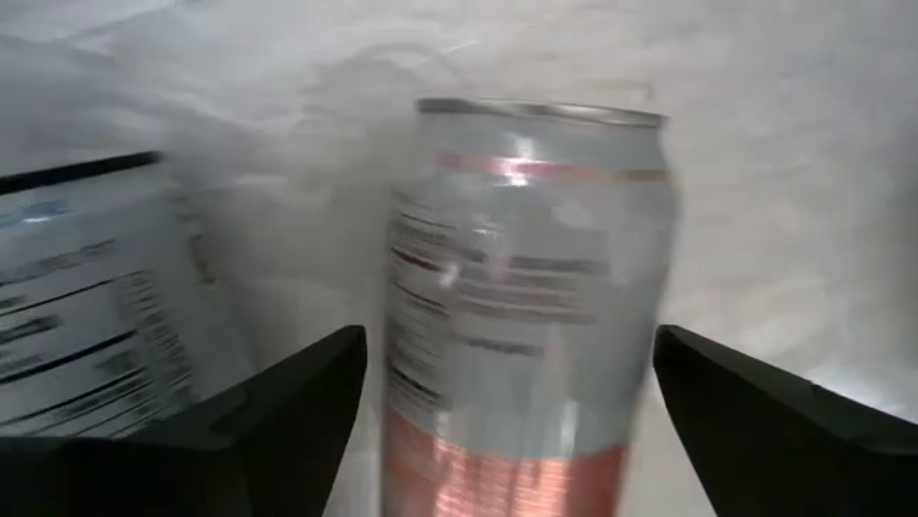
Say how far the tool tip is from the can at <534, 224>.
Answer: 36 mm
